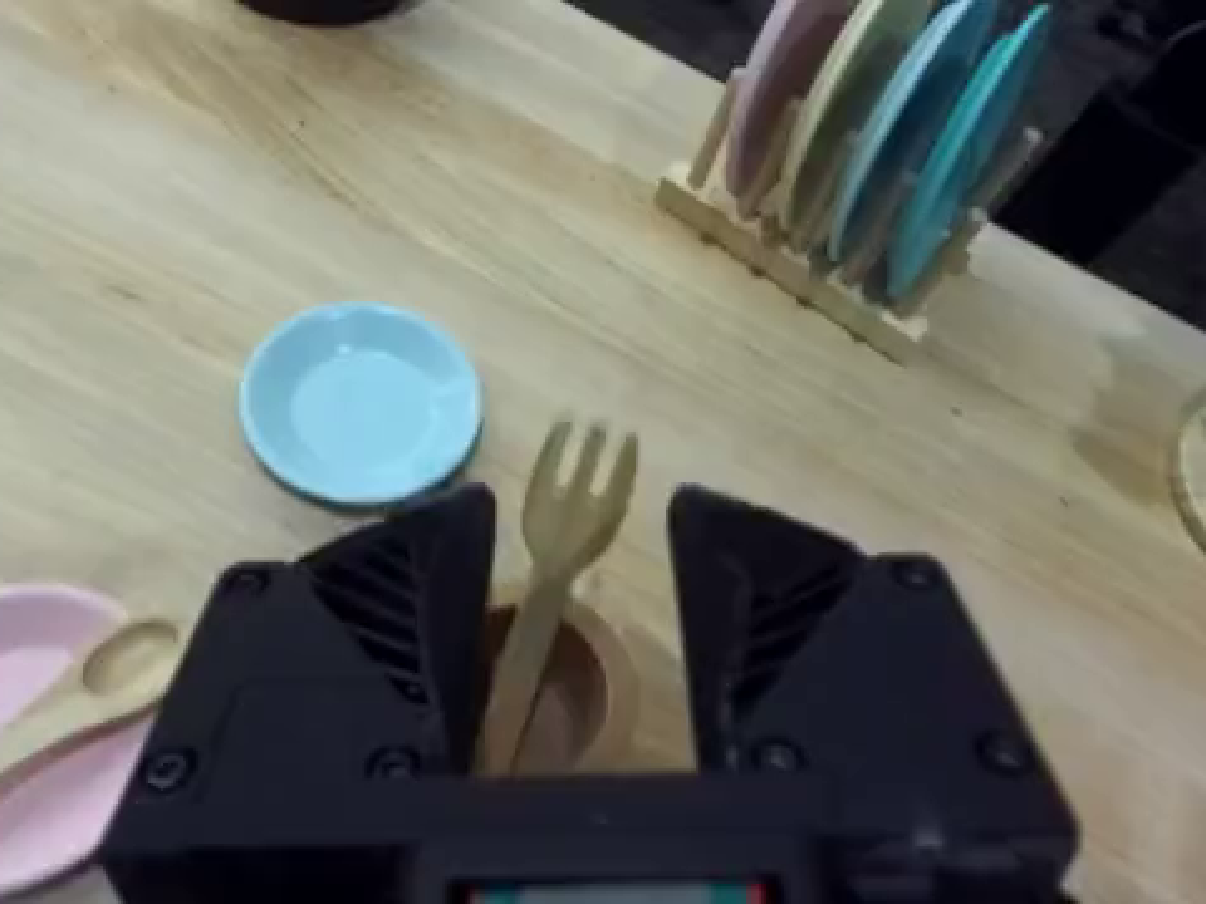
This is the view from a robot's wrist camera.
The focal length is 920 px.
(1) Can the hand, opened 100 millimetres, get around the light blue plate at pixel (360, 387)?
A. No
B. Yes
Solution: B. Yes
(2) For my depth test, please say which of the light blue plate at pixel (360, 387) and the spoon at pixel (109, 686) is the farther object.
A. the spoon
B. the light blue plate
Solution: B. the light blue plate
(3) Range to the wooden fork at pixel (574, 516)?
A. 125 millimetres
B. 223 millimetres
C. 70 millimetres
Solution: B. 223 millimetres
